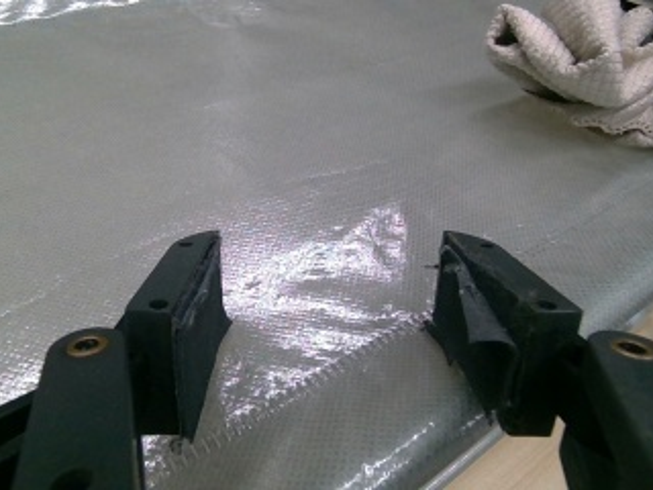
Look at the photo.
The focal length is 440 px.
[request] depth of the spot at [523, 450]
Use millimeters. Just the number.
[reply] 270
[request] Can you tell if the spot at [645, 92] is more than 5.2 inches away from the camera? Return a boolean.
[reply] true
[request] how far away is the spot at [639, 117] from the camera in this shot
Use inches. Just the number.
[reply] 7.6
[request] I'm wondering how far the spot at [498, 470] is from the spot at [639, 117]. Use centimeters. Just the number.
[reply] 19.7
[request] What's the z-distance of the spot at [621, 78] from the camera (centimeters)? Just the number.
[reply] 17.4
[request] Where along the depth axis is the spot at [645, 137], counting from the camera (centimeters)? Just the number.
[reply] 20.2
